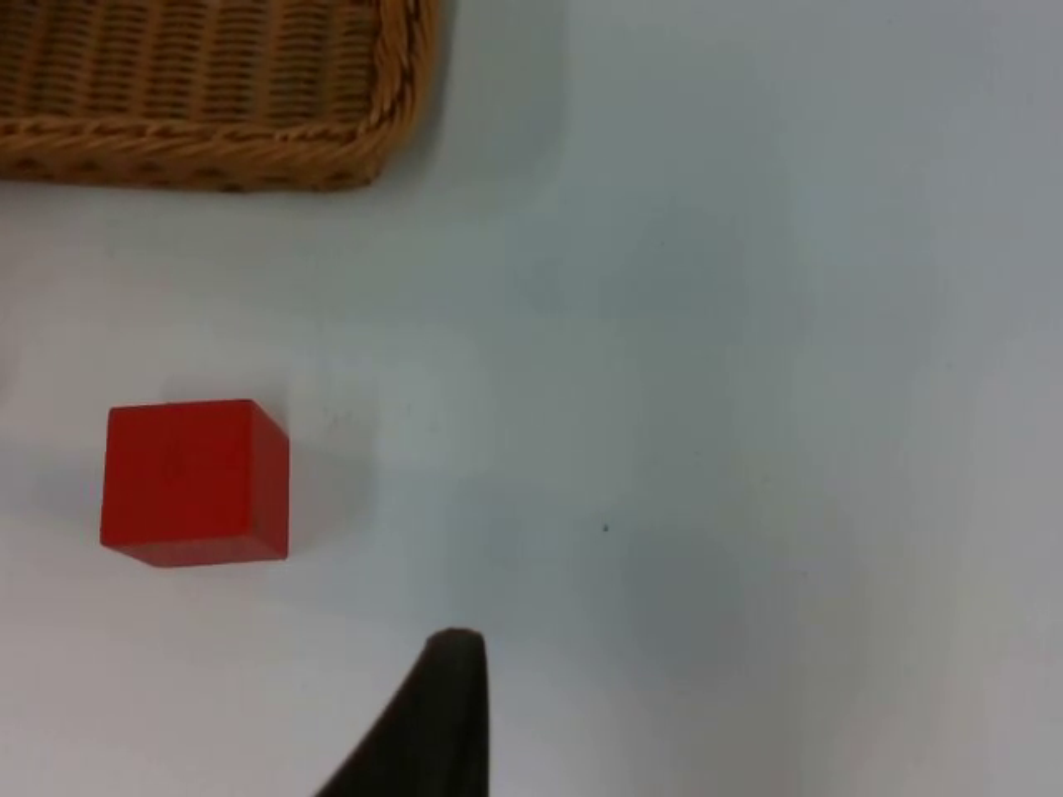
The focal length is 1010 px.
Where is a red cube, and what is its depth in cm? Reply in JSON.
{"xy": [193, 482], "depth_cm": 34.0}
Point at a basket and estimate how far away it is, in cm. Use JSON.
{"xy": [218, 92], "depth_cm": 43.9}
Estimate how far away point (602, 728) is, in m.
0.36
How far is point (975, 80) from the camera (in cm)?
44.1
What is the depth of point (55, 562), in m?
0.38
